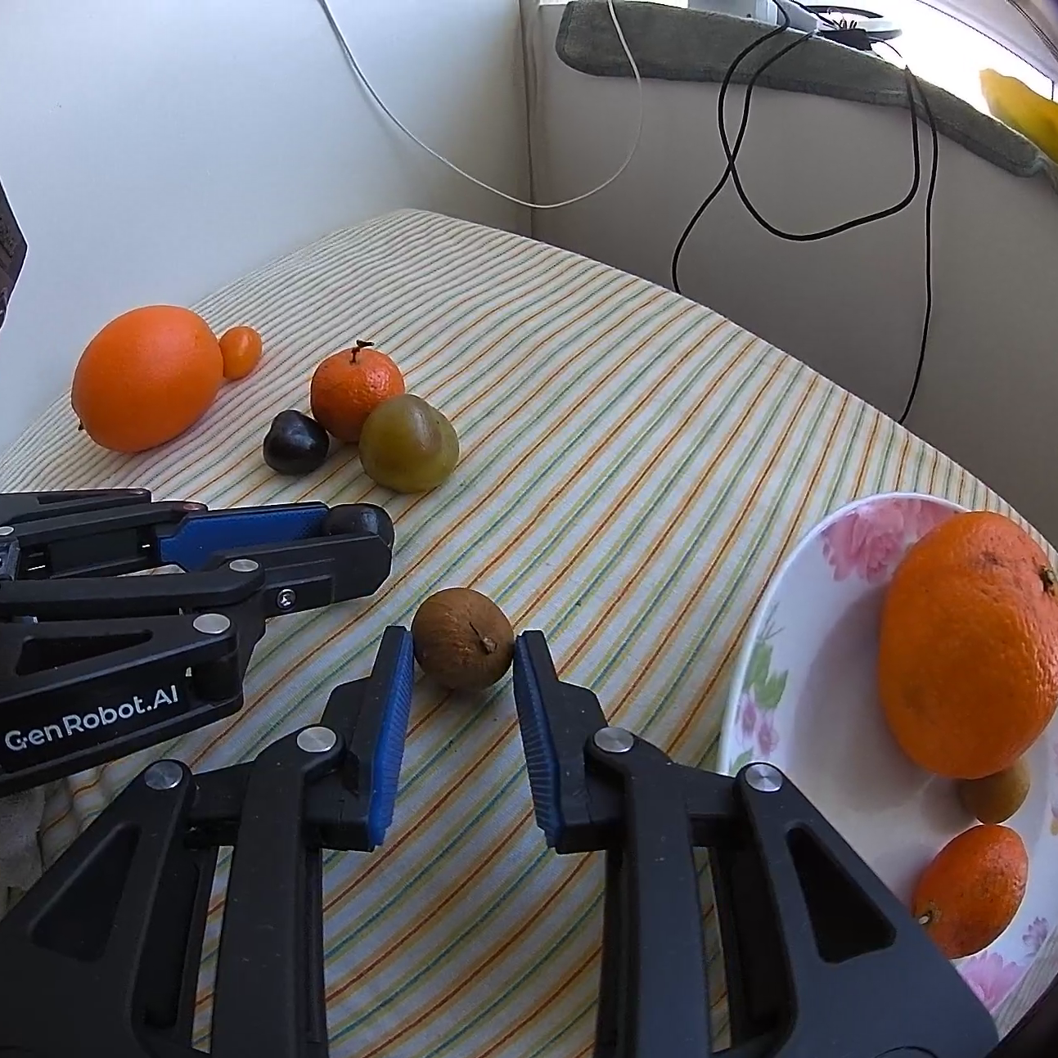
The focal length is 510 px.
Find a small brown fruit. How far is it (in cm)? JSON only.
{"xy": [463, 650], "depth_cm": 11.7}
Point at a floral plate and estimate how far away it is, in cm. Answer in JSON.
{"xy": [807, 655], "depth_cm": 10.3}
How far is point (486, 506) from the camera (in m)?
0.168
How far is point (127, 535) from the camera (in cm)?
12.7
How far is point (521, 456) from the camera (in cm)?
18.0
